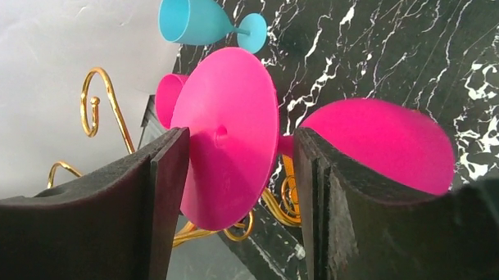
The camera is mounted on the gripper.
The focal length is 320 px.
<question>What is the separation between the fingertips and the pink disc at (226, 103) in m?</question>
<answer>0.019 m</answer>
